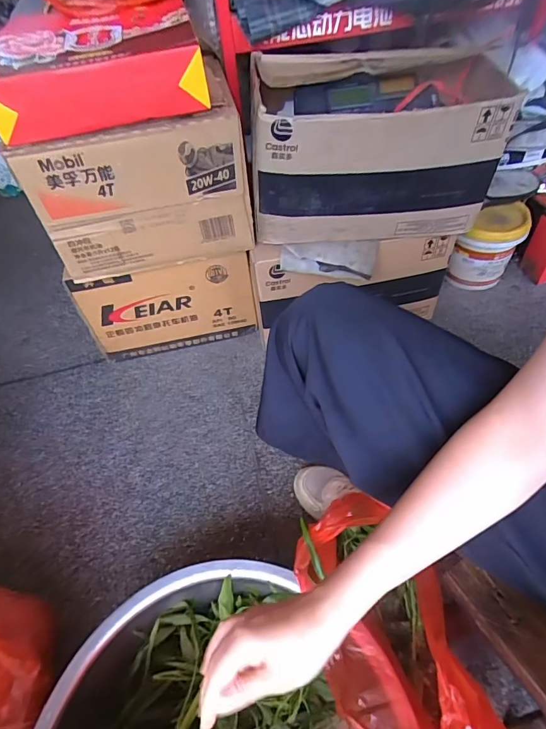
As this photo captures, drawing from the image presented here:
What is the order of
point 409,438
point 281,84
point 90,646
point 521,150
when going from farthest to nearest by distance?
point 521,150
point 281,84
point 90,646
point 409,438

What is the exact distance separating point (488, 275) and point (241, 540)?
2.655 ft

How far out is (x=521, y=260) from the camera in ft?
3.431

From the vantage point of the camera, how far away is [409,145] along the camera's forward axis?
62.3cm

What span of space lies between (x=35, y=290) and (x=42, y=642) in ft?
2.950

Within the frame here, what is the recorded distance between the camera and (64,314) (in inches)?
42.94

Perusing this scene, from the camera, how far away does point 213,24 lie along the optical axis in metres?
0.703

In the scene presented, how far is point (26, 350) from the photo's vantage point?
1024 mm

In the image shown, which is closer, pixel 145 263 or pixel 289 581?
pixel 289 581

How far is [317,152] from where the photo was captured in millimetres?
636

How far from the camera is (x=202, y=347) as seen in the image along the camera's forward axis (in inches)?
39.24

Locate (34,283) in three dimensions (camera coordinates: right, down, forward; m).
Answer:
(-0.664, -0.224, 1.179)

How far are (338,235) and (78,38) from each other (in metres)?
0.496

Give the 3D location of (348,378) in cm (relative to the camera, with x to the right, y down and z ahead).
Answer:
(7.2, 1.4, 40.4)

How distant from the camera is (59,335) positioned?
3.420 feet

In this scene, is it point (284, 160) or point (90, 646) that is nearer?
point (90, 646)

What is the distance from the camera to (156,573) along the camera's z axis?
687 mm

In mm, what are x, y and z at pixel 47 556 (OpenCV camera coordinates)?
(-382, 324, 716)

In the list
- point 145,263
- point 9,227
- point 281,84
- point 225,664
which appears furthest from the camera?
point 9,227

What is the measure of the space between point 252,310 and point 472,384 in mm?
620

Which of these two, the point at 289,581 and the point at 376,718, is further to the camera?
the point at 289,581

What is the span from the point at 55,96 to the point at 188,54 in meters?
0.179

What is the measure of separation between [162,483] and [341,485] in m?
0.333
